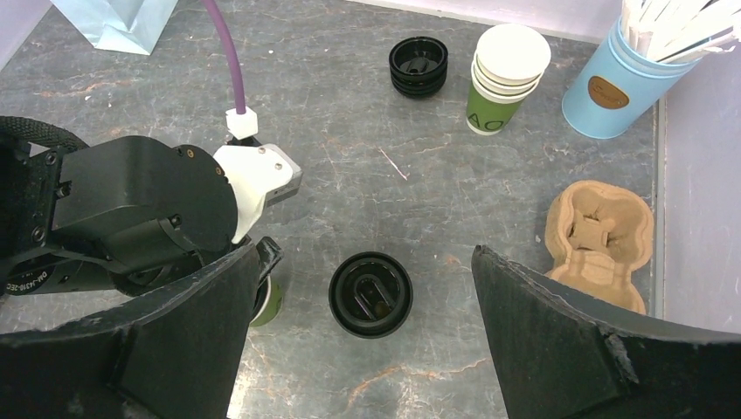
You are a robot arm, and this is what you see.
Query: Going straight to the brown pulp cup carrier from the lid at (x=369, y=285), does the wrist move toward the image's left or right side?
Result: Right
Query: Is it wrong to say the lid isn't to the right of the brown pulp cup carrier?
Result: No
